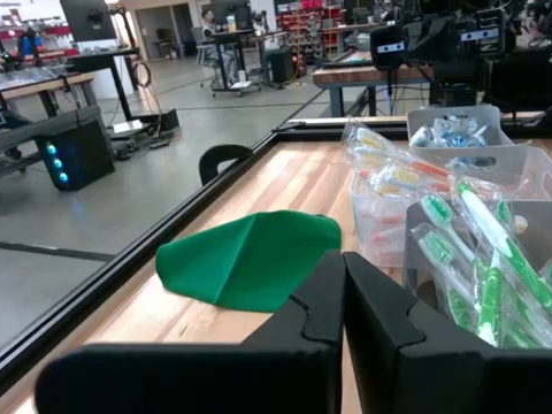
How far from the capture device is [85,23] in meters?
3.356

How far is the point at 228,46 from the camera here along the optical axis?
494.3 centimetres

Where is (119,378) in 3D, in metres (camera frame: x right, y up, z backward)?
(-0.014, -0.016, -0.036)

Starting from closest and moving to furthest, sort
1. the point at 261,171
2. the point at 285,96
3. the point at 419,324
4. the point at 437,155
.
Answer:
the point at 419,324 → the point at 437,155 → the point at 261,171 → the point at 285,96

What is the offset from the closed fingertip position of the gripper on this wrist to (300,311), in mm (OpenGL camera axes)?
(-15, 1, 39)

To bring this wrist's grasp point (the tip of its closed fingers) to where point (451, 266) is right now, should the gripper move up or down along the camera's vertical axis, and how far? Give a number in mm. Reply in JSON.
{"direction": "down", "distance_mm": 22}

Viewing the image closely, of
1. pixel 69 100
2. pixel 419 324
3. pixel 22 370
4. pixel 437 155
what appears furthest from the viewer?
pixel 69 100

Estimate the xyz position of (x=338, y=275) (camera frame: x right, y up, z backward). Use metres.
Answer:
(0.015, -0.016, -0.086)

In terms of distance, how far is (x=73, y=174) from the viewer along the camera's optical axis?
3.116 metres

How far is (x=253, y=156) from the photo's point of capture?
66.3cm

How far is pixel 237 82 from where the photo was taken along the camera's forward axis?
5.056 metres

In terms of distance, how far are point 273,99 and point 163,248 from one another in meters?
4.403

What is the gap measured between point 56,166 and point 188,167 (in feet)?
3.278

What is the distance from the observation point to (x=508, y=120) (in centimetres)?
63.6

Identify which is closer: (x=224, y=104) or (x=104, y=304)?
(x=104, y=304)

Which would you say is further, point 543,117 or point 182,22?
point 182,22

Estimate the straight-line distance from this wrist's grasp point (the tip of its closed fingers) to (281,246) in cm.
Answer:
28.7

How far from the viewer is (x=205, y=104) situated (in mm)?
4775

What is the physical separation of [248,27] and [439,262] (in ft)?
16.277

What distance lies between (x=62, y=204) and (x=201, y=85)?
3.090 meters

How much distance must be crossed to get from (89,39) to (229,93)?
1953 millimetres

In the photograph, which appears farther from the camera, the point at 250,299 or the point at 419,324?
the point at 250,299

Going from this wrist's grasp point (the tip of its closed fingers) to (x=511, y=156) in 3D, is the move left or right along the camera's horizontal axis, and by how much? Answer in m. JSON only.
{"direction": "right", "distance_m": 0.232}

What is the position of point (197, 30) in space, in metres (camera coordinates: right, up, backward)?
(-1.026, 2.327, -5.025)

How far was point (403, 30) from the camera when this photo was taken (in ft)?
1.637

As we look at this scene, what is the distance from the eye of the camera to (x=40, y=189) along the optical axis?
10.499ft

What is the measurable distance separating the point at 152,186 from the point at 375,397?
294.2cm
